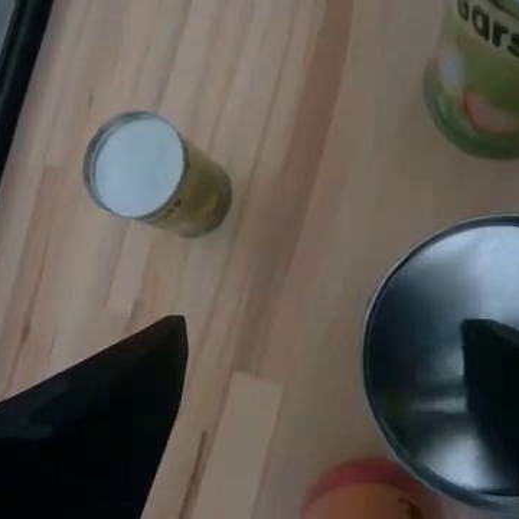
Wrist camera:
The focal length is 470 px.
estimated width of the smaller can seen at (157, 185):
61 mm
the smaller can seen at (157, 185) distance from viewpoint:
285 mm
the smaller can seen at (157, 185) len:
109 mm
